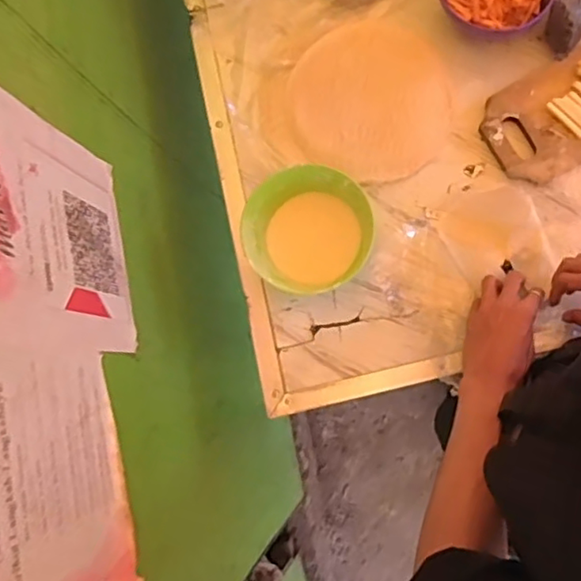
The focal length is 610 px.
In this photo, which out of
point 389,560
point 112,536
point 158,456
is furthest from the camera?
point 389,560

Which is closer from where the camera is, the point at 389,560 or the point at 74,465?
the point at 74,465

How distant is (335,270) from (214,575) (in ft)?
1.269

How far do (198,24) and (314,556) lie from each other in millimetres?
1079

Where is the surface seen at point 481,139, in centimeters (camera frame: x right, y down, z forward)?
(24.8, -19.4, 74.3)

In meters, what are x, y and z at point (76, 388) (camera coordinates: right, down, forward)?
(-0.167, 0.079, 0.545)

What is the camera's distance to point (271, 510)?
1034mm

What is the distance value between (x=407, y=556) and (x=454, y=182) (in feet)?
3.161

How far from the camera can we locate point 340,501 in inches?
55.67

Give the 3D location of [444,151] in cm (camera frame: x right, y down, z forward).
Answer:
(20.1, -17.9, 75.2)

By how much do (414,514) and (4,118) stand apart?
1.198 m

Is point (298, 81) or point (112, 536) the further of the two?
point (298, 81)

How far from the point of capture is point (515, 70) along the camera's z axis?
74.9 centimetres

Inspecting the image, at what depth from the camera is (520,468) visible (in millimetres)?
391

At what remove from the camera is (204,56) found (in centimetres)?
83.1

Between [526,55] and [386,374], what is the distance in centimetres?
45.8

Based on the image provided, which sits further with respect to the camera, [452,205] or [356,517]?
[356,517]

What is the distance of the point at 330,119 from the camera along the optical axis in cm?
77.0

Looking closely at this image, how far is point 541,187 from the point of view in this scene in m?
0.709

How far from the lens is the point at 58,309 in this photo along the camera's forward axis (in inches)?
21.58

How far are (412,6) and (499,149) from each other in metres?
0.229

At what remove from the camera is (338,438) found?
1442mm

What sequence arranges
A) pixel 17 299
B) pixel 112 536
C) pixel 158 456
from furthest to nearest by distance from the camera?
pixel 158 456 → pixel 112 536 → pixel 17 299
